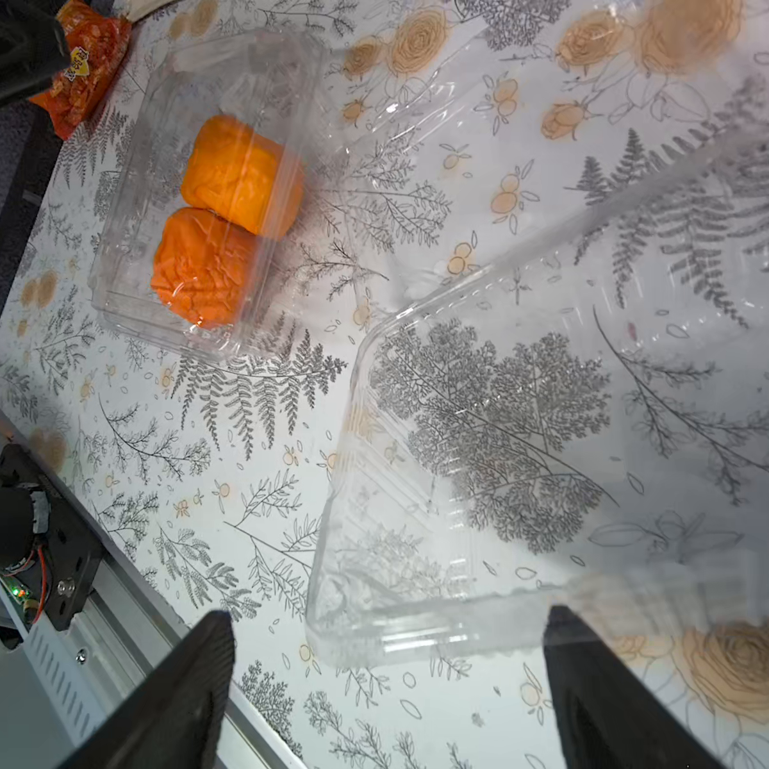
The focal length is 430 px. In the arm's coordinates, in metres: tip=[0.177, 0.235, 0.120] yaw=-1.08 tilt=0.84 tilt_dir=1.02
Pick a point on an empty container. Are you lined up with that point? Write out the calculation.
Empty container: pixel (461, 432)
Going straight down, the gripper lands at: (511, 568)
Gap right in the image ≈ -0.020 m
Gap up in the image ≈ 0.057 m
Image right, in the arm's axes = (cos(yaw), sin(yaw)) = (cos(-1.08), sin(-1.08)) = (0.471, -0.882)
Image up, in the arm's axes = (-sin(yaw), cos(yaw)) = (0.882, 0.471)
Move = gap right × image right + gap up × image up = -0.020 × (0.471, -0.882) + 0.057 × (0.882, 0.471) = (0.041, 0.044) m
New position = tip + move = (0.177, 0.235) + (0.041, 0.044) = (0.218, 0.279) m
Length of the move = √(0.041² + 0.044²) = 0.060 m
Lined up (within 0.02 m)? 0.060 ≥ 0.02, so no
